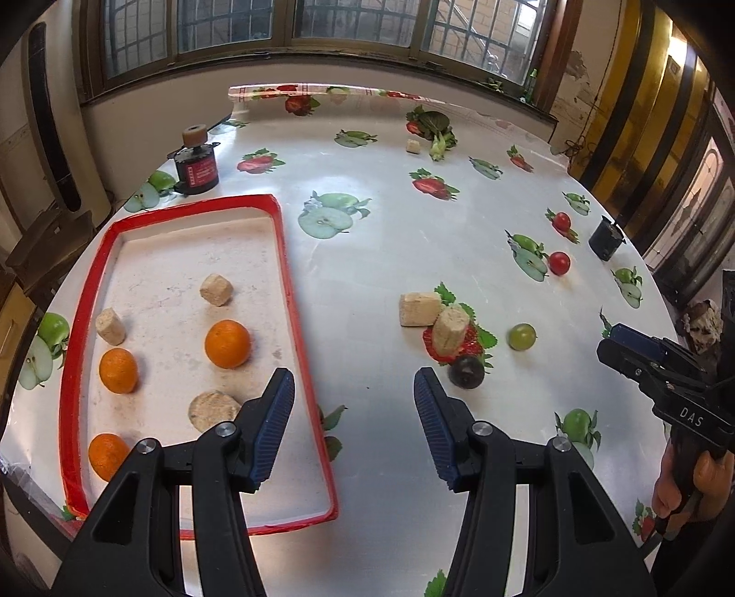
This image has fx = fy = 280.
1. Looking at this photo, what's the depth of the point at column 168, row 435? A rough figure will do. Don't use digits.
Six inches.
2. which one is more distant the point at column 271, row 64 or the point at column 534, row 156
The point at column 271, row 64.
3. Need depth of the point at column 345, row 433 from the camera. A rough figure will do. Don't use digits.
Seven inches.
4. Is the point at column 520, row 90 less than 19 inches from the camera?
No.
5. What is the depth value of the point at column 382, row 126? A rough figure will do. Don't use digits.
Twenty-one inches.
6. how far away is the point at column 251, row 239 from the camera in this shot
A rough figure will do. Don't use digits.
Eleven inches.
